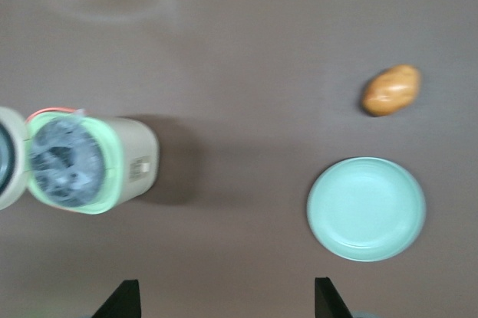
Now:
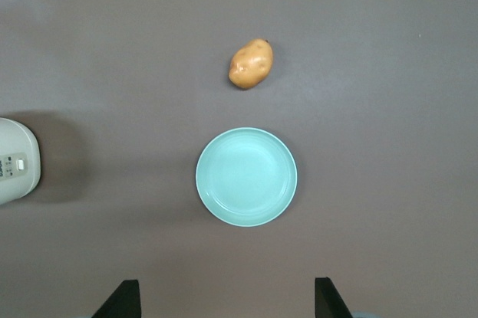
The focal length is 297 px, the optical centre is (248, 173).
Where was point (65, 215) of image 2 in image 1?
[171, 218]
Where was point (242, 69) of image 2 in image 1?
[383, 96]
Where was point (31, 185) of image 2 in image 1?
[148, 186]
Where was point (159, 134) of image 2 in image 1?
[277, 152]
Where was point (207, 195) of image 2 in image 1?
[316, 222]
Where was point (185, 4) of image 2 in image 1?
[325, 21]
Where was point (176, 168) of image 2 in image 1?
[288, 189]
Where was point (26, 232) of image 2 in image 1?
[134, 227]
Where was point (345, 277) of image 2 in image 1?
out of view
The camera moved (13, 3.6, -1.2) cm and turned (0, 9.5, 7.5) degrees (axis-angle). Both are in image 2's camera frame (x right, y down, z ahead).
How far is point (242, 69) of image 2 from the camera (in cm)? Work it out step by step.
Match in image 1: (383, 96)
Lens distortion: small
With the camera's turn undone = (383, 96) rotated by (0, -9.5, -7.5) degrees = (317, 87)
Shift in x = 317 - 242 = 75 px
Pixels from centre = 317 - 248 = 69 px
Depth = (focal length · move right - pixels from centre · move ahead) / shift = (297 · 13 - 69 · (-1.2)) / 75 = (3861 - (-82.8)) / 75 = 3943.8 / 75 = 52.6 cm
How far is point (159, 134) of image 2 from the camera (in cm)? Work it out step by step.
Match in image 1: (277, 152)
Lens distortion: small
With the camera's turn undone = (277, 152) rotated by (0, -9.5, -7.5) degrees = (225, 152)
Shift in x = 225 - 159 = 66 px
Pixels from centre = 225 - 248 = -23 px
Depth = (focal length · move right - pixels from centre · move ahead) / shift = (297 · 13 - (-23) · (-1.2)) / 66 = (3861 - 27.6) / 66 = 3833.4 / 66 = 58.1 cm
